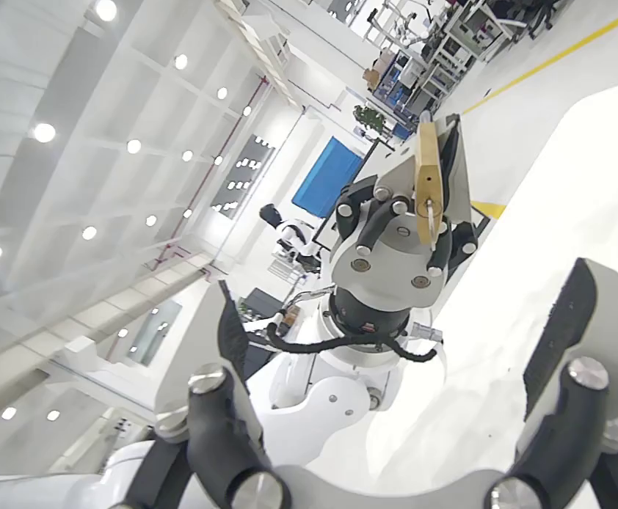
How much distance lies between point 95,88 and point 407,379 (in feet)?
14.571

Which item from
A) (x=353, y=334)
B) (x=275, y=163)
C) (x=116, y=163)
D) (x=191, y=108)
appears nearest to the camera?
(x=353, y=334)

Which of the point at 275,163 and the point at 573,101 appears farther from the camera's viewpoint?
the point at 275,163

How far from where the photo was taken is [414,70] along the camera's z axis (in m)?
5.321

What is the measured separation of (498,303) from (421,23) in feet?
21.992

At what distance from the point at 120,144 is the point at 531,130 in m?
4.489

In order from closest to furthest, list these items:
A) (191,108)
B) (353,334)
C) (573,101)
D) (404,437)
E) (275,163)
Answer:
(353,334)
(404,437)
(573,101)
(191,108)
(275,163)

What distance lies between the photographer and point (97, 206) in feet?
15.723

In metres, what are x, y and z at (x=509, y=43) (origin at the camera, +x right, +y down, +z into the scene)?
(2.568, -2.767, 4.057)

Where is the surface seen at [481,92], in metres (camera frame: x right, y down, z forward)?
(2.150, -2.061, 4.032)

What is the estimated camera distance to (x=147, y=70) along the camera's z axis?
14.064ft

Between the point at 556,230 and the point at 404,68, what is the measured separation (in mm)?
5953

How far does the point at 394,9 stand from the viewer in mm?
5592

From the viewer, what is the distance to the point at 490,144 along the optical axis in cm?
273.9

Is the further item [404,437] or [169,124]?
[169,124]

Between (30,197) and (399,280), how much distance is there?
182.69 inches

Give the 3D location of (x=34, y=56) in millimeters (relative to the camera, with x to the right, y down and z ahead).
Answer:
(-2220, -1603, 3022)

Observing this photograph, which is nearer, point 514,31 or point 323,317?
point 323,317

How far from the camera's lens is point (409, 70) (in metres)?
5.325

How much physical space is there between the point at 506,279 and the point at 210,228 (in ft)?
21.380

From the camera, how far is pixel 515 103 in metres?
2.710

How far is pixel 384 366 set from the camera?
0.945 feet

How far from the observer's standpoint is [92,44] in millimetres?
3498
